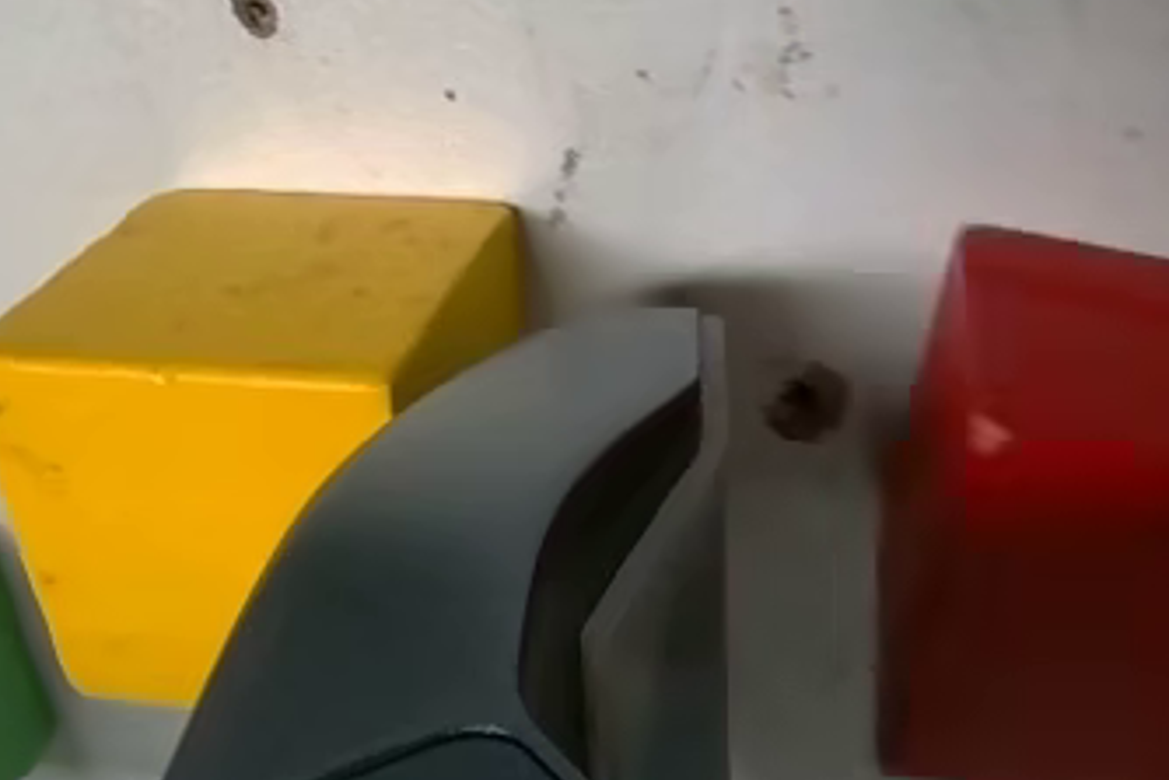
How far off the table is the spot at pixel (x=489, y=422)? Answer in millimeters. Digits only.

52

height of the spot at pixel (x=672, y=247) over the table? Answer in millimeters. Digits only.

0

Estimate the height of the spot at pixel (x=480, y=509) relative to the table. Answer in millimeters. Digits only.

64

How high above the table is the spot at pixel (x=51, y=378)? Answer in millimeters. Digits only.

37

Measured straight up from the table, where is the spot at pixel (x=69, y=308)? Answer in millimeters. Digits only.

27

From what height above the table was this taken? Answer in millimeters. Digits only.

136

